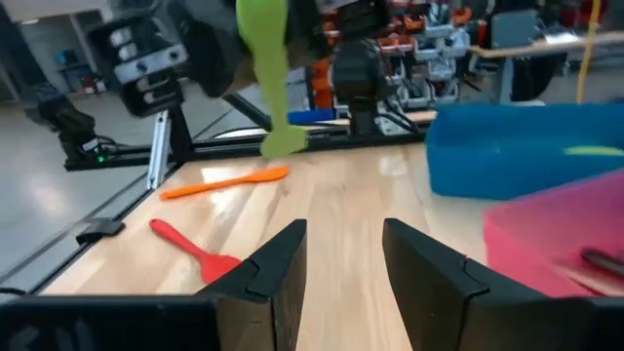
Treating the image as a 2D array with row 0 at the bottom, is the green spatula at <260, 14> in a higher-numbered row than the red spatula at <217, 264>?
yes
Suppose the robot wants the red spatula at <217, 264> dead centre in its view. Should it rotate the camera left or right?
left
